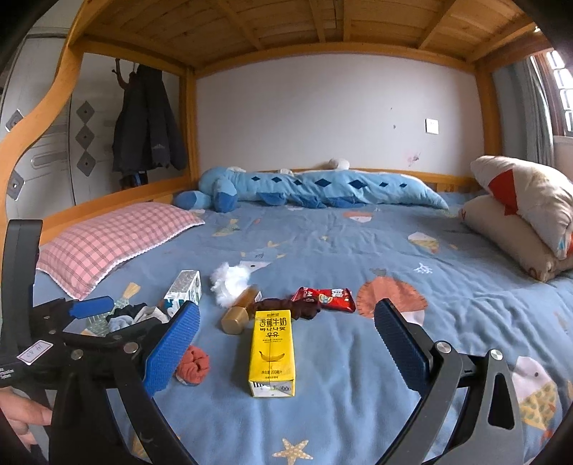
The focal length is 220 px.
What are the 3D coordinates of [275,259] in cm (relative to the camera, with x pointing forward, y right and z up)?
(56.1, -2.6, -5.0)

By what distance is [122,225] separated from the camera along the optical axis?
1.929 ft

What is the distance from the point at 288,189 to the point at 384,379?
1028mm

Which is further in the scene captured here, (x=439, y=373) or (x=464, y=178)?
(x=464, y=178)

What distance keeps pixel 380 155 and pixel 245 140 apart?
2.716ft

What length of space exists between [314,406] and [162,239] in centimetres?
70.3

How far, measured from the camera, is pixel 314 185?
42.67 inches

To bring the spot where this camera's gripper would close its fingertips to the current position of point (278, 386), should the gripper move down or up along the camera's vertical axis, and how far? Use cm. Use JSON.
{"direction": "down", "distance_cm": 11.6}

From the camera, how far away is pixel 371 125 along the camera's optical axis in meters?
1.08

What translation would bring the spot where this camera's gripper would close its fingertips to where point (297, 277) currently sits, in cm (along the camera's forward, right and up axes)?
(33.8, 2.4, -4.2)

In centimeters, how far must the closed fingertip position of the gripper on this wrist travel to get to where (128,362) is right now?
9.4

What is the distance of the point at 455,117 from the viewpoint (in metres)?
0.91

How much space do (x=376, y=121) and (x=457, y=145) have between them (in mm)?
574

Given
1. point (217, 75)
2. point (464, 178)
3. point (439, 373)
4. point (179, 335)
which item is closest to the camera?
point (439, 373)

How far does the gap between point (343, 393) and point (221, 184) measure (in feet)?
3.56

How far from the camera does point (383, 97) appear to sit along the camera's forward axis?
1.00 m

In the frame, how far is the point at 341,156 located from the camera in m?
1.19

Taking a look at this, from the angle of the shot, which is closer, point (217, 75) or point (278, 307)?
point (278, 307)

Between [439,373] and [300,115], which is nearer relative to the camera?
[439,373]

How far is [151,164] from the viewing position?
105.0cm

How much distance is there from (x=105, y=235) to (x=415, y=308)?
79.2 cm

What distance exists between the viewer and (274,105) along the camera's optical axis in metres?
1.16

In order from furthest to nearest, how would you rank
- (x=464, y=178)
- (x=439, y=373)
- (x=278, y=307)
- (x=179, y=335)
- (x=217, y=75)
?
(x=217, y=75)
(x=464, y=178)
(x=278, y=307)
(x=179, y=335)
(x=439, y=373)

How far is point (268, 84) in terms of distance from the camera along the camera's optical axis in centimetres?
111.4

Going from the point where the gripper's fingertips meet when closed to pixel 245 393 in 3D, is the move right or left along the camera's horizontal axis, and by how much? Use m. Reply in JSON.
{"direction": "left", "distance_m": 0.048}

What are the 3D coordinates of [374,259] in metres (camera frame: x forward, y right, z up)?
(0.522, 0.225, -0.049)

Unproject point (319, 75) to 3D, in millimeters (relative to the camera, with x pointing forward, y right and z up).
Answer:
(1036, 205, 987)
